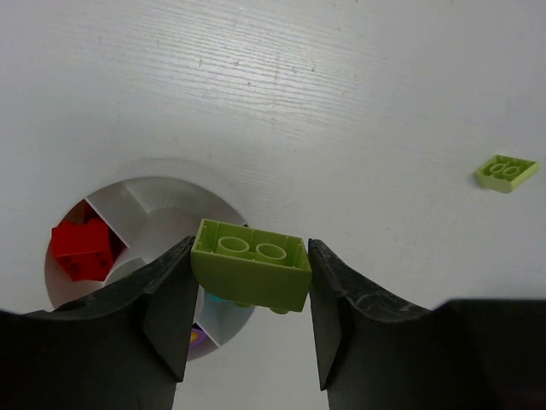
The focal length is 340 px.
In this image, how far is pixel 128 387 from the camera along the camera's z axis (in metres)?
0.071

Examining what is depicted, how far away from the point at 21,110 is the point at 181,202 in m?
0.149

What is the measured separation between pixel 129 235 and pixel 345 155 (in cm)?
20.9

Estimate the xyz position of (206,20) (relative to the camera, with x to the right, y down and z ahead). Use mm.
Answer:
(-49, -154, 273)

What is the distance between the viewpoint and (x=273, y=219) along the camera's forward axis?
335mm

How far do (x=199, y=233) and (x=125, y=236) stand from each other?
0.367 feet

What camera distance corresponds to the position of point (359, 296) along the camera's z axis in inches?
3.25

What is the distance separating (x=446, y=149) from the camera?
1.123ft

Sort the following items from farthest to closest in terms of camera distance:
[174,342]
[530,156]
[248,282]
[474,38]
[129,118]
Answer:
[530,156]
[474,38]
[129,118]
[248,282]
[174,342]

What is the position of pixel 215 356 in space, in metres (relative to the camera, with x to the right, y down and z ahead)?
(-0.057, 0.165, 0.372)

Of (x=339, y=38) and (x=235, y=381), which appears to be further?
(x=235, y=381)

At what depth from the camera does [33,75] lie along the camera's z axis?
0.870 feet

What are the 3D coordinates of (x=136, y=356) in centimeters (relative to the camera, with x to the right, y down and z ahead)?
(-2.8, 3.2, 7.2)

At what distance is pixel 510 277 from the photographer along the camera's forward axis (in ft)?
1.335

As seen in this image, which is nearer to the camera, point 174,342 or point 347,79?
point 174,342

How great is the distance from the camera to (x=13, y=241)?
0.301 m

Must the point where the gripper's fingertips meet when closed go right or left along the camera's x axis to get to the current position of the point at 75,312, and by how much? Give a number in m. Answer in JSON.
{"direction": "left", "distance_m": 0.033}

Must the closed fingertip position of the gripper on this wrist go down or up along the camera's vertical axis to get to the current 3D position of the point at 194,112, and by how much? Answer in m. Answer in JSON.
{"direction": "up", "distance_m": 0.101}

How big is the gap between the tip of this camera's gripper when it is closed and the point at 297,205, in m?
0.189

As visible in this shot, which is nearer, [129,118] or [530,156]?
[129,118]

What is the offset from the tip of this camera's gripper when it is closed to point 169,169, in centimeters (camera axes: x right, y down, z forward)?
(-6.3, -4.4, 8.7)

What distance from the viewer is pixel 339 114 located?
0.314 metres

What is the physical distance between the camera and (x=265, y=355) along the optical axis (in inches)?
15.06

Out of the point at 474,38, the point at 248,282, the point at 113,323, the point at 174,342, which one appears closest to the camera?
the point at 113,323

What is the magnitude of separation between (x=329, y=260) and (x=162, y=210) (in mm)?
203

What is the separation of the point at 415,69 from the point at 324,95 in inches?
3.61

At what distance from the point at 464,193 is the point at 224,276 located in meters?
0.332
